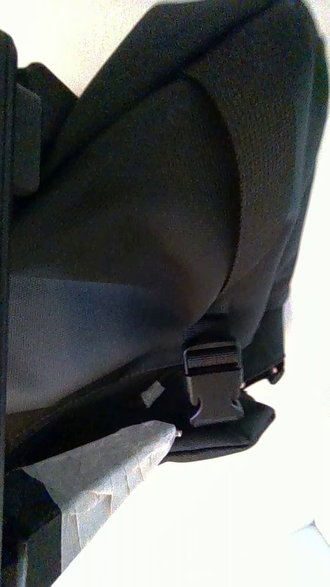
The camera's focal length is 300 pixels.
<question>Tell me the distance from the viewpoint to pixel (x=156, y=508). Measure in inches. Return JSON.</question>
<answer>{"value_in": 15.9}</answer>
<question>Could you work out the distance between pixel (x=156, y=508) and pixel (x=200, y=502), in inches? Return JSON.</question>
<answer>{"value_in": 2.7}</answer>
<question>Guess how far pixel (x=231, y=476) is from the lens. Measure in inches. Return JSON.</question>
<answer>{"value_in": 16.9}</answer>
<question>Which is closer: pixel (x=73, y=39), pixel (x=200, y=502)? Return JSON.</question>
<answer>{"value": "pixel (x=73, y=39)"}</answer>
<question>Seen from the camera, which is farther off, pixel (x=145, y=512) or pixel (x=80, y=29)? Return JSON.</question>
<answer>{"value": "pixel (x=145, y=512)"}</answer>
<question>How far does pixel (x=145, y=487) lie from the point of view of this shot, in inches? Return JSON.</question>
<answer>{"value_in": 14.9}</answer>
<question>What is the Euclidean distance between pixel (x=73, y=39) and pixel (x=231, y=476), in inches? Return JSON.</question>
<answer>{"value_in": 20.3}</answer>
